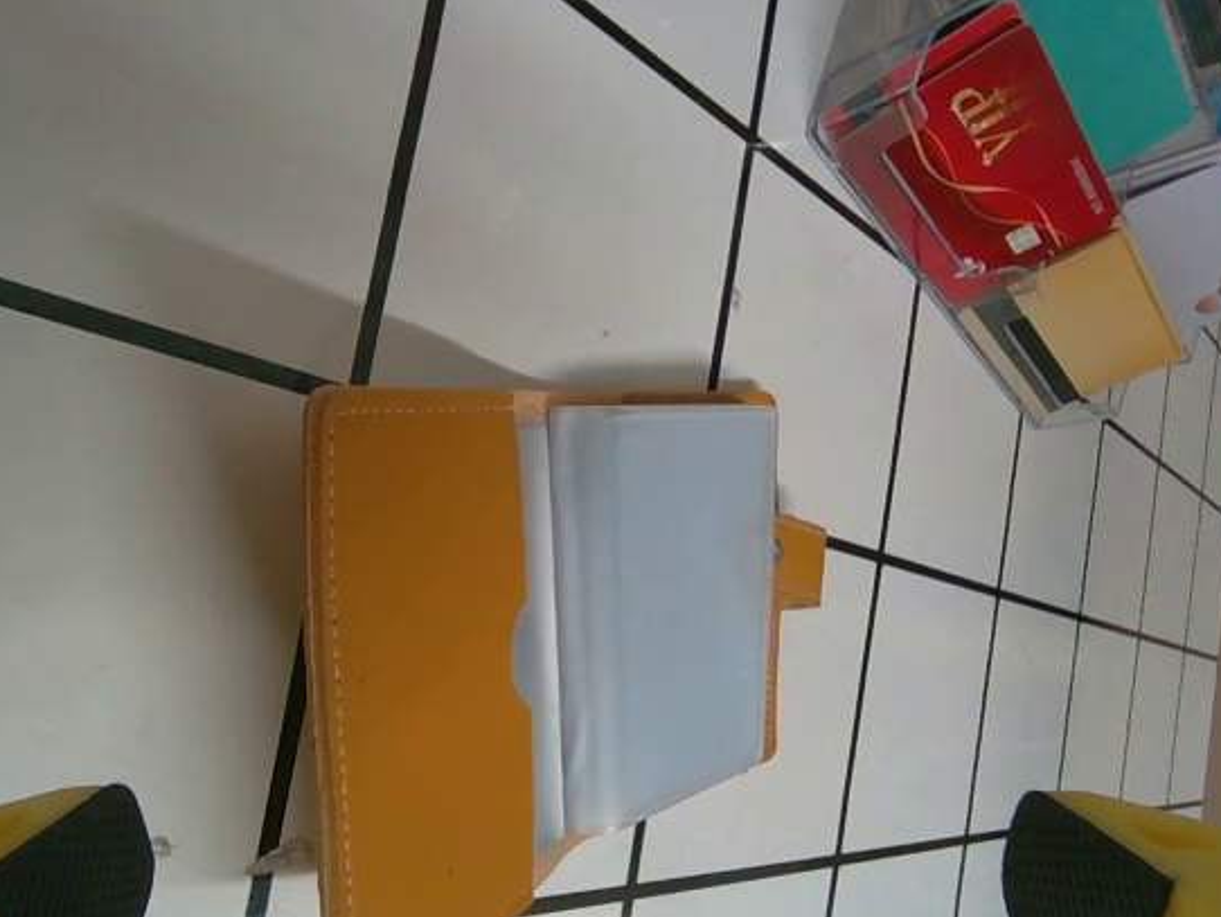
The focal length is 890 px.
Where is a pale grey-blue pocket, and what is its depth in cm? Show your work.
Location: (658, 604)
Edges: (662, 403), (678, 800)
Size in pixels = √((678 − 662)² + (800 − 403)²) = 397 px
Actual size ≈ 9.4 cm
Depth = focal length × actual size ÷ size in pixels = 890 × 9.4 ÷ 397 = 21.1 cm
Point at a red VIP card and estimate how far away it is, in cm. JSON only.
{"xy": [985, 143], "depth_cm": 25.5}
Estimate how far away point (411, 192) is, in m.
0.170
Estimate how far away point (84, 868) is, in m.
0.083
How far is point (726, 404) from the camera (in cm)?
23.2
